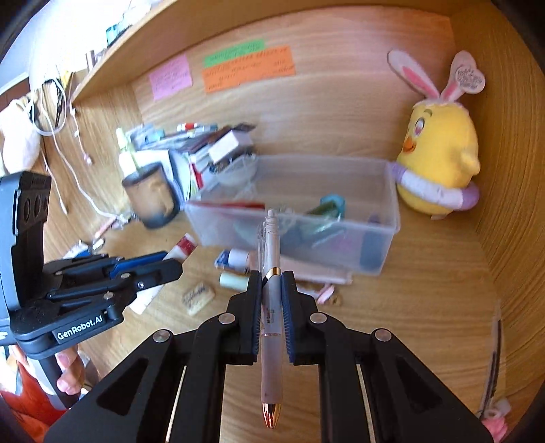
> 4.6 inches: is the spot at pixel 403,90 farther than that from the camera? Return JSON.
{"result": true}
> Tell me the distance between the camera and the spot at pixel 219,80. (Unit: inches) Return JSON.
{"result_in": 14.4}
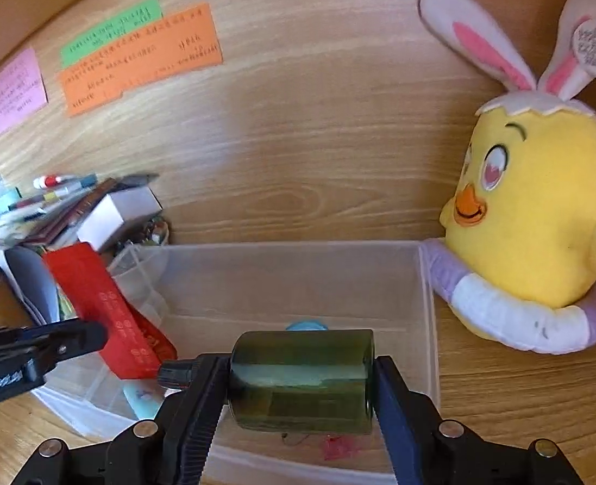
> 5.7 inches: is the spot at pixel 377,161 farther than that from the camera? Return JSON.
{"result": true}
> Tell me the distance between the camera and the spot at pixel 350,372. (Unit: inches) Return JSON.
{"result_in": 3.9}
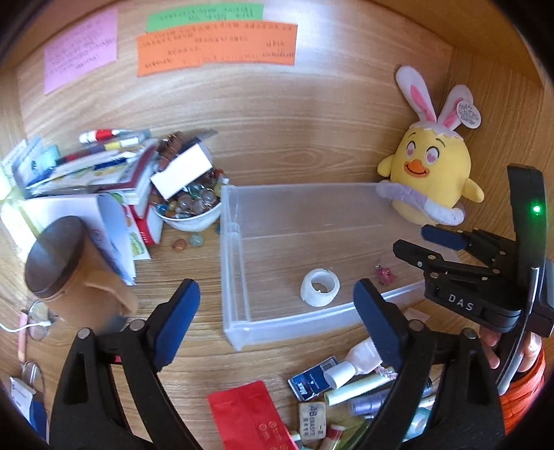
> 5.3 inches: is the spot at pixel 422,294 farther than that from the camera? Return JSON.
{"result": true}
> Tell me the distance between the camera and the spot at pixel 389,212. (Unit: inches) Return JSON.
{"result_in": 12.5}
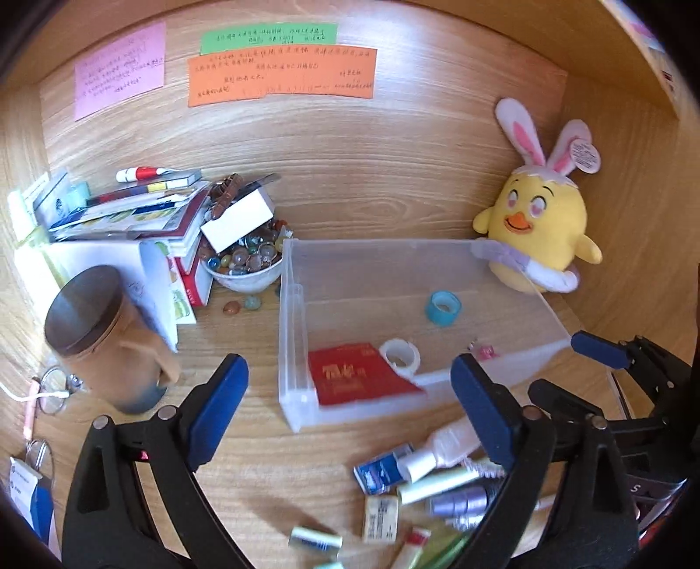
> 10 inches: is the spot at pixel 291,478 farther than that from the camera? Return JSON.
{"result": false}
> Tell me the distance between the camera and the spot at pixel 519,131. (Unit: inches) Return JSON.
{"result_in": 10.7}
